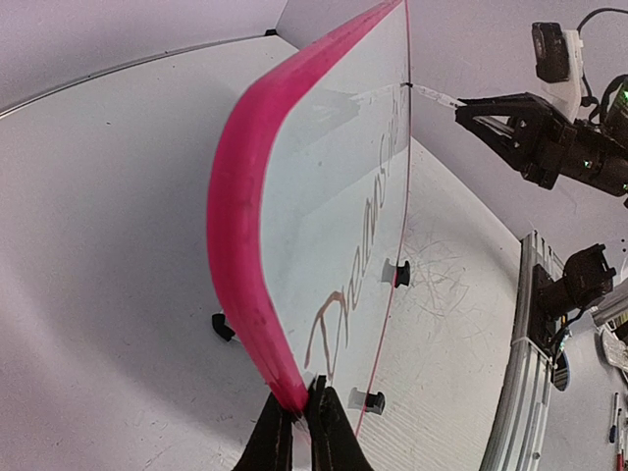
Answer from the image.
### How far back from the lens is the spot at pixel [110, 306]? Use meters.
0.242

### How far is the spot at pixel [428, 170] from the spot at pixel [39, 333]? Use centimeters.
61.9

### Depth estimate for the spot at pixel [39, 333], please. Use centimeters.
20.0

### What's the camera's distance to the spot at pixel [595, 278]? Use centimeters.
37.9

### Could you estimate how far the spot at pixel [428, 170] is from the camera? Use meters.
0.588

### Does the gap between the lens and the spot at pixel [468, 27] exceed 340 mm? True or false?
True

